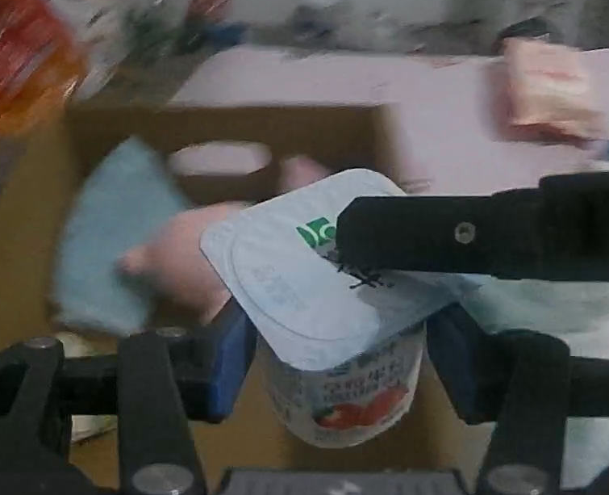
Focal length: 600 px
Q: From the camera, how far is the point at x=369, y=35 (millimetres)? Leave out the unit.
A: 1760
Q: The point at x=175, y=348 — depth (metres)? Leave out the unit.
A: 0.107
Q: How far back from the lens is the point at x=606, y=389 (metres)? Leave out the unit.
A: 0.088
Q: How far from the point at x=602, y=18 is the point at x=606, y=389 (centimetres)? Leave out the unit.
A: 203.3
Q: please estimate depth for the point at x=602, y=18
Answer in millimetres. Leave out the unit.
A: 1722
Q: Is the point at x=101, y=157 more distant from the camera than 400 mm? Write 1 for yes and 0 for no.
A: 1
